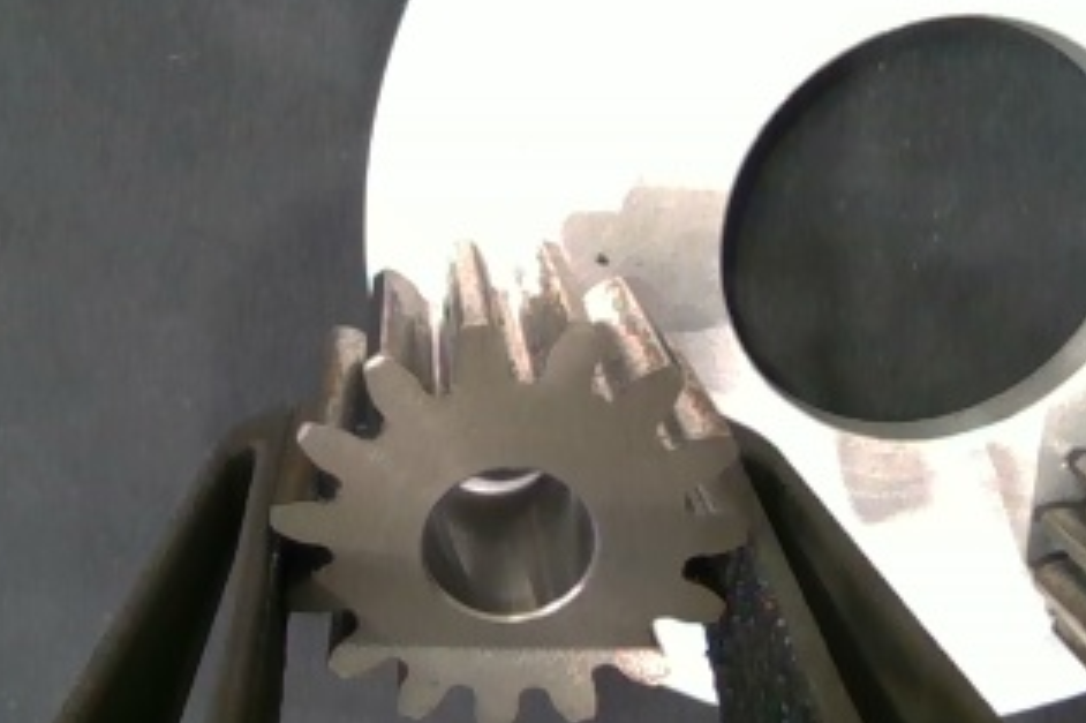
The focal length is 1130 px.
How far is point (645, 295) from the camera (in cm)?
14.1
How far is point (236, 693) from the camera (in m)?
0.082
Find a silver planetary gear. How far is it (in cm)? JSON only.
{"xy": [520, 458], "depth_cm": 9.7}
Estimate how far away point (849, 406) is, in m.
0.149
